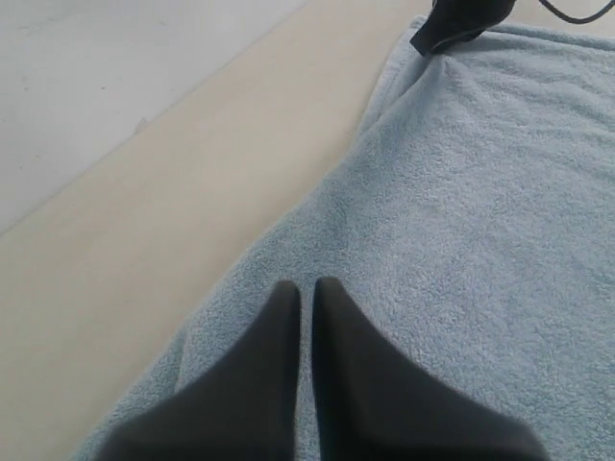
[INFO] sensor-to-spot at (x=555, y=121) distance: 15.1 in.
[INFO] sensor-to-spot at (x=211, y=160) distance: 19.5 in.
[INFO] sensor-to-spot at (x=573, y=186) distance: 13.4 in.
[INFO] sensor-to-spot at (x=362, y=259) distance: 13.7 in.
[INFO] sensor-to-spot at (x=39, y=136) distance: 20.2 in.
